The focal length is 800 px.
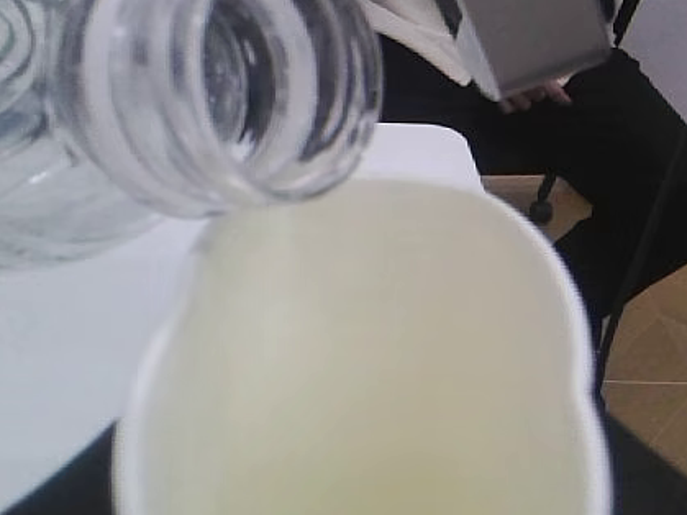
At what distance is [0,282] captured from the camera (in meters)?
0.464

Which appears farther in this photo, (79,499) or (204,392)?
(204,392)

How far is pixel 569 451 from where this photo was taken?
3.66 inches

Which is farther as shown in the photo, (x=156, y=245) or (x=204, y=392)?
(x=156, y=245)

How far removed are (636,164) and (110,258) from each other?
0.873 m

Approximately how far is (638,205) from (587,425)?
3.767 ft

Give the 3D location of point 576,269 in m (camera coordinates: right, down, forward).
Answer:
(0.364, 0.019, 1.266)

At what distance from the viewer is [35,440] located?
372mm

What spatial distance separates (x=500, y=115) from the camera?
1229 millimetres

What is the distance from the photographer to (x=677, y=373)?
1399 millimetres

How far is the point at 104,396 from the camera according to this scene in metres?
0.397

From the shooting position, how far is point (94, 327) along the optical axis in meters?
0.437

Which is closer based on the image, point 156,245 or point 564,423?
point 564,423

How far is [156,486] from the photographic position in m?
0.092

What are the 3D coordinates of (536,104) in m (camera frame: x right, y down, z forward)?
(0.288, -0.228, 1.188)

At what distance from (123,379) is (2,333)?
76mm

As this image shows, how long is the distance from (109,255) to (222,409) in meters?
0.389
